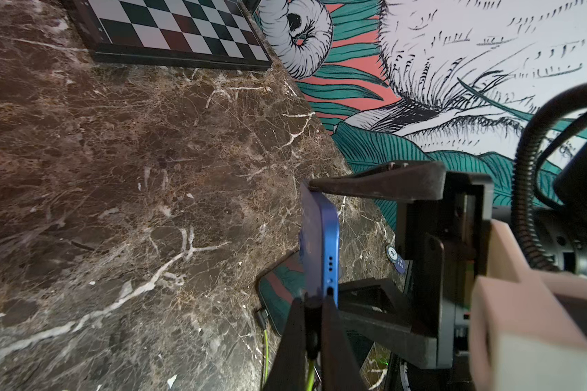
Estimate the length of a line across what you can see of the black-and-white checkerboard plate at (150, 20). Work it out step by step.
True size ≈ 27.4 cm
Edges: (77, 16), (250, 25)
Apparent size = √((250 − 77)² + (25 − 16)²) = 173 px
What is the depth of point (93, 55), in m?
0.264
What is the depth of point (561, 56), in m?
0.385
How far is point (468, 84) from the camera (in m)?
0.460
